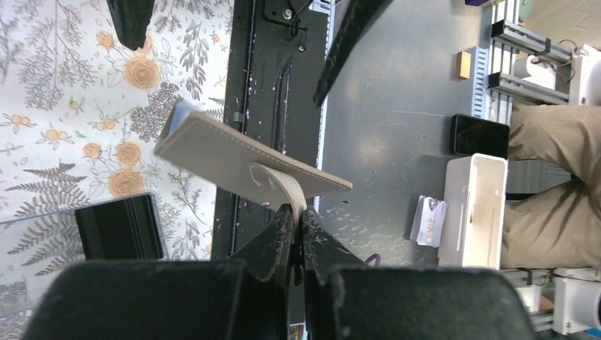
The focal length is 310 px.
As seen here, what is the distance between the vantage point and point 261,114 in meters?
0.456

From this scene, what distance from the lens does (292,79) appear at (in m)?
0.472

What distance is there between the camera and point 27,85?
350 mm

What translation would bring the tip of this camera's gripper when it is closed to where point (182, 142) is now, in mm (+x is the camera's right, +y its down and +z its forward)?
(-61, -35, 12)

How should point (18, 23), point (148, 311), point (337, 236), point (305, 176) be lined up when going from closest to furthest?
1. point (148, 311)
2. point (305, 176)
3. point (18, 23)
4. point (337, 236)

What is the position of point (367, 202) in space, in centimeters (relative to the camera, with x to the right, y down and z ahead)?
(11.4, 5.0, 53.1)

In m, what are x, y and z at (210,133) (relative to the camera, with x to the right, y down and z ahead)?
(-0.045, -0.019, 0.149)

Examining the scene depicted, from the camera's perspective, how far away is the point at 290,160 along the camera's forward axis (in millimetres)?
164

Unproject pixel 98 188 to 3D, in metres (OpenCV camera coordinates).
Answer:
(-0.254, 0.019, 0.378)

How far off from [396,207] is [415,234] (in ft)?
0.209

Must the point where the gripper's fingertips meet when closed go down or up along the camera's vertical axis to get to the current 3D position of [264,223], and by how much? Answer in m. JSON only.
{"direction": "down", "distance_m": 0.057}

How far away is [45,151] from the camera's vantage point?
0.357 metres

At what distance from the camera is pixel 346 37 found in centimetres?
11.8

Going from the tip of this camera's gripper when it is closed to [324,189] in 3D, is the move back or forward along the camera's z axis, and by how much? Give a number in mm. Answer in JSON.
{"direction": "forward", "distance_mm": 38}

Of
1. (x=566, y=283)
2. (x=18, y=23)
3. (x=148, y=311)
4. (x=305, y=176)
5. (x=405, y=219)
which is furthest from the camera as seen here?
(x=566, y=283)

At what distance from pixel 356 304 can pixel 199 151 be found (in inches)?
5.80

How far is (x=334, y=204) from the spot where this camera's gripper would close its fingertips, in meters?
0.361

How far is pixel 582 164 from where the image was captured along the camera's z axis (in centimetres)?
67.2

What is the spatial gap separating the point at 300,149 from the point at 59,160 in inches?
12.34

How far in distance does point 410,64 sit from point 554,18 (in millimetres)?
896

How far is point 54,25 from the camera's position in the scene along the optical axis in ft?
1.176

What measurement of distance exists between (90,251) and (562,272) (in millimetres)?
931

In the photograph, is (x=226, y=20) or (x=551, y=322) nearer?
(x=226, y=20)

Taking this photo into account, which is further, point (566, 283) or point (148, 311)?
point (566, 283)

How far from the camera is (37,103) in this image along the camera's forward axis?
353 millimetres

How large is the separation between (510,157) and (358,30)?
0.780m
